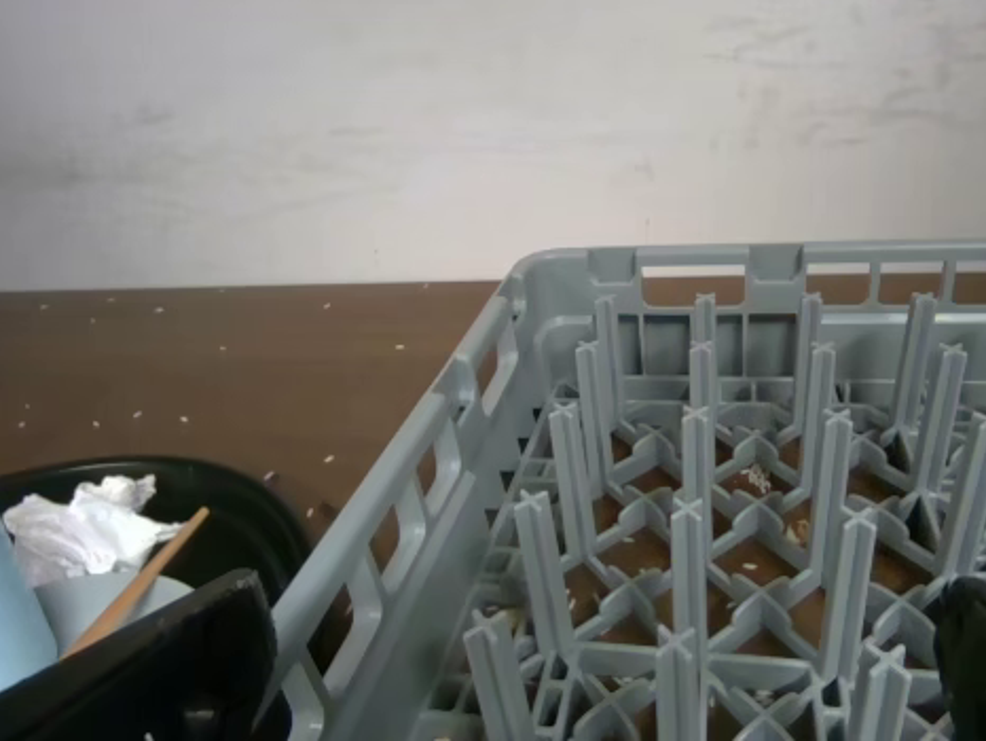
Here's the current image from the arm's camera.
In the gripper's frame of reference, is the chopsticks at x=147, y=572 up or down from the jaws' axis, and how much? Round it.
0.15 m down
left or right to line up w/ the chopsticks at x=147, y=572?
left
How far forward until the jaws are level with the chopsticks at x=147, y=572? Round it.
0.17 m
